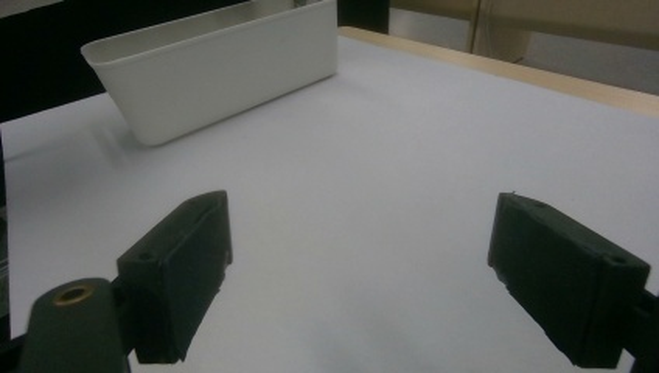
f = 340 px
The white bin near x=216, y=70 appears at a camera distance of 352mm.
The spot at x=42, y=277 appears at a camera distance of 239mm.
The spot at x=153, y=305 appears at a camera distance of 63mm.
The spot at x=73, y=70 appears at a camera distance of 556mm.
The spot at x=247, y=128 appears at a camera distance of 372mm.
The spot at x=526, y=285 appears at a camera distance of 87mm.
